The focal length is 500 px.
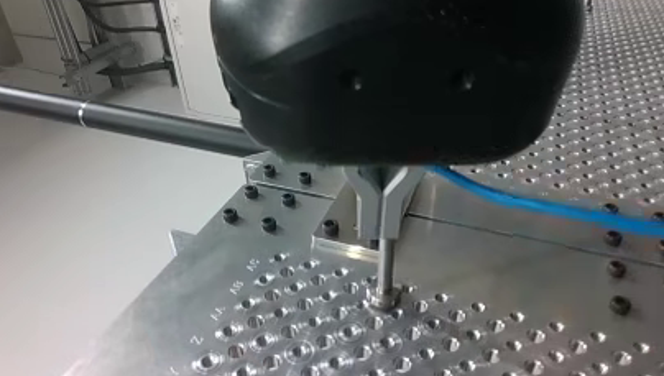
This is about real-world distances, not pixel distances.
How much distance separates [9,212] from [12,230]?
0.105m

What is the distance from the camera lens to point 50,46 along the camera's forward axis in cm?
240.4

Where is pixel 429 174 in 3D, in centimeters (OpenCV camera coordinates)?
(7.5, -1.0, 38.4)

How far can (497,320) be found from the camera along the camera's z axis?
10.45 inches

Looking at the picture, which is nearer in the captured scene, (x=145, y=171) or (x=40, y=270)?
(x=40, y=270)

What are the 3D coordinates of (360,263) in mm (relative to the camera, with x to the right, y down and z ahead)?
(18, 46, 304)

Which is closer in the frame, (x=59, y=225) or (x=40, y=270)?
(x=40, y=270)

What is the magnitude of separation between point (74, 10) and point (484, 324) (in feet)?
7.155

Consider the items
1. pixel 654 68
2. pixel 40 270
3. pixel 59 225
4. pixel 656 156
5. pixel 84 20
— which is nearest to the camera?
pixel 656 156

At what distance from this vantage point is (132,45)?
216.4 cm

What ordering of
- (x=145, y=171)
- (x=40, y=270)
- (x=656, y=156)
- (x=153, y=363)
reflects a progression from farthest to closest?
(x=145, y=171) > (x=40, y=270) > (x=656, y=156) > (x=153, y=363)

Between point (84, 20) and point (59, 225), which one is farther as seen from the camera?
point (84, 20)

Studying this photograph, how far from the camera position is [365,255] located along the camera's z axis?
30.9 cm

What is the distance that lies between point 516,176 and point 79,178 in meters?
1.632

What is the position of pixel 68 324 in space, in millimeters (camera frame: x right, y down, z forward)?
(-624, 323, 1192)

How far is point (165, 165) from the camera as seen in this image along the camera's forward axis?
172.7 cm

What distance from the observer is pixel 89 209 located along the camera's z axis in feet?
5.065

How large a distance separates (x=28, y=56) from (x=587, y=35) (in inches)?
103.51

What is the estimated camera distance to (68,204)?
156.8 cm

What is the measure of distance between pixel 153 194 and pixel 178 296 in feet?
4.568

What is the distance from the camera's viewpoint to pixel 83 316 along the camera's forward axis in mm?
1210

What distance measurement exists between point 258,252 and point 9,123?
2.116 meters

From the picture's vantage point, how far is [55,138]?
1902mm
